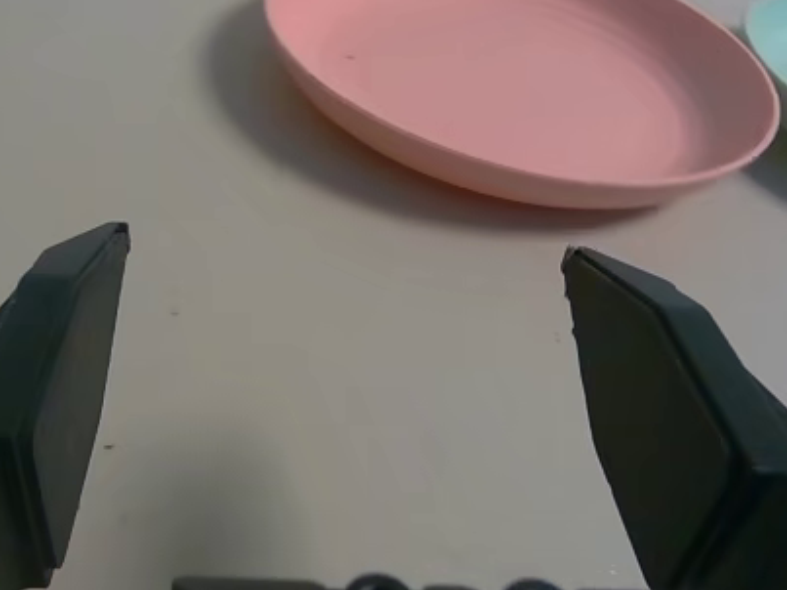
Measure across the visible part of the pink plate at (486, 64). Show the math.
Real size ≈ 18.2 cm
Endpoints: (266, 9), (772, 136)
Apparent size = sqrt((772 - 266)^2 + (136 - 9)^2) = 522 px
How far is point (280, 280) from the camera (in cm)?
23.5
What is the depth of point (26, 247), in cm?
23.5
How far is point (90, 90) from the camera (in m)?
0.29
